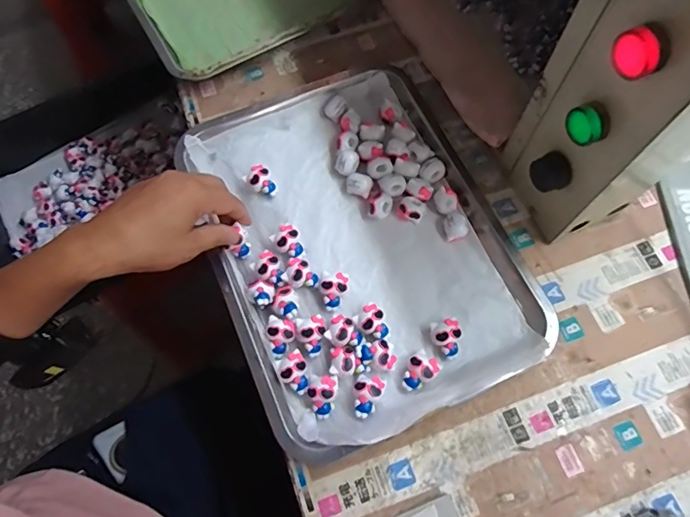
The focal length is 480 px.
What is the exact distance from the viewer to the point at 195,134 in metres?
0.485

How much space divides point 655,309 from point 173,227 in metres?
0.427

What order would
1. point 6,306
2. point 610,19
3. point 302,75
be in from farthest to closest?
point 302,75
point 6,306
point 610,19

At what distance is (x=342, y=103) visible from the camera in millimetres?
492

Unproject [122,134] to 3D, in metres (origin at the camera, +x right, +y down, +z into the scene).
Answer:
(-0.369, -0.206, 0.786)

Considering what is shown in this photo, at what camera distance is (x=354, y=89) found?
20.17 inches

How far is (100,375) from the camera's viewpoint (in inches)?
42.37

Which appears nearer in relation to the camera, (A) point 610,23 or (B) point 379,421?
(A) point 610,23

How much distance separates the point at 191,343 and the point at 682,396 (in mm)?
950

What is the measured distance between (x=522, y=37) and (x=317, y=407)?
0.436 metres

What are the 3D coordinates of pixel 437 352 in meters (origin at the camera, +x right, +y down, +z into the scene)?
(0.081, 0.083, 0.419)

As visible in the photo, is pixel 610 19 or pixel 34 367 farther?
pixel 34 367

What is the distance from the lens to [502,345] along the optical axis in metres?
0.420

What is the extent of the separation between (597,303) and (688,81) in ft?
0.752

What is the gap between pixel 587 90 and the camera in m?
0.335

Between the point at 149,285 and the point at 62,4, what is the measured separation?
0.825 metres

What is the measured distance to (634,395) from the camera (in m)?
0.410

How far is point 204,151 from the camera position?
1.610 ft

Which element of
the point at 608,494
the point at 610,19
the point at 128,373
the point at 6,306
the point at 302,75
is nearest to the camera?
the point at 610,19

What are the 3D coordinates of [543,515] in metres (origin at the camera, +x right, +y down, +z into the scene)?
(0.158, 0.205, 0.379)

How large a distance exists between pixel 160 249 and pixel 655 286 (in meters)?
0.438

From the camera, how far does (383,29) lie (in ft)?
1.813

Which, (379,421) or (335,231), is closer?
(379,421)
